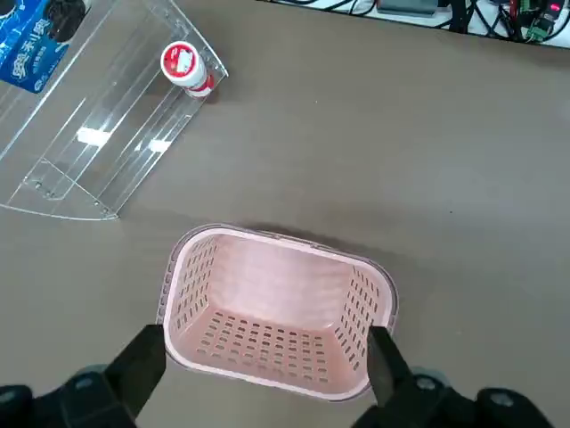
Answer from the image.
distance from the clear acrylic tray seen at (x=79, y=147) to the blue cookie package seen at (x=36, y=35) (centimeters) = 27.7
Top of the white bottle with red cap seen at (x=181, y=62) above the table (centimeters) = 12.3
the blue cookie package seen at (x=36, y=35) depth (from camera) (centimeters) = 34.1
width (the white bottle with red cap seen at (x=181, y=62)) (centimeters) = 5.1
